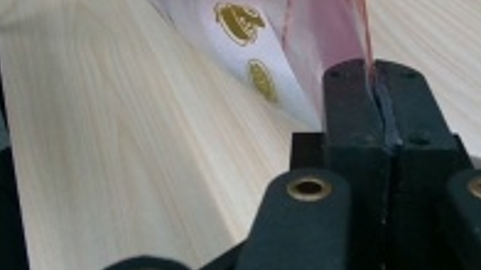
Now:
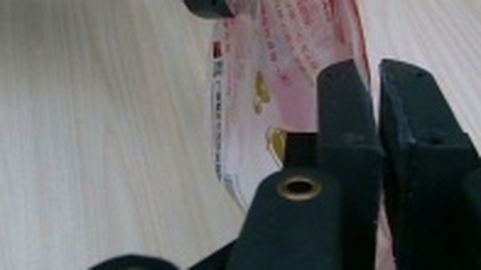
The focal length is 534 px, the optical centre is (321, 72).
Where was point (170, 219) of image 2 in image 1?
[181, 179]
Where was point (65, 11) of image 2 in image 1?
[77, 53]
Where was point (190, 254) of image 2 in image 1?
[202, 201]
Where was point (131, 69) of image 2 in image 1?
[136, 81]
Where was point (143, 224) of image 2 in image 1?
[158, 188]
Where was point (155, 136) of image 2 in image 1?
[162, 122]
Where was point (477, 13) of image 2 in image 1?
out of view
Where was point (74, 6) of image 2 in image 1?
[85, 48]
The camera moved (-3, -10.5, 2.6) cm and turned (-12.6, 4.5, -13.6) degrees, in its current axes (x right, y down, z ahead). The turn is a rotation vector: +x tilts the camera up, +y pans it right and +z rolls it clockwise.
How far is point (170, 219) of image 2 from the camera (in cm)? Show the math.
Match in image 1: (181, 179)
Lens distortion: small
Without the rotation = (181, 179) rotated by (12.6, -4.5, 13.6) degrees = (130, 21)
Shift in y = 21 - 219 = -198 px
Pixels from centre = 21 - 72 = -51 px
Depth = (focal length × move down - pixels from centre × move ahead) / shift = (534 × (-10.5) - (-51) × 2.6) / (-198) = (-5607 - (-132.6)) / (-198) = -5474.4 / (-198) = 27.6 cm
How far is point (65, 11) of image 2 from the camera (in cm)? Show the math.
Match in image 1: (77, 53)
Lens distortion: small
Without the rotation = (77, 53) rotated by (12.6, -4.5, 13.6) degrees = (39, -138)
Shift in y = -138 - 11 = -149 px
Pixels from centre = -138 - 72 = -210 px
Depth = (focal length × move down - pixels from centre × move ahead) / shift = (534 × (-10.5) - (-210) × 2.6) / (-149) = (-5607 - (-546)) / (-149) = -5061 / (-149) = 34.0 cm
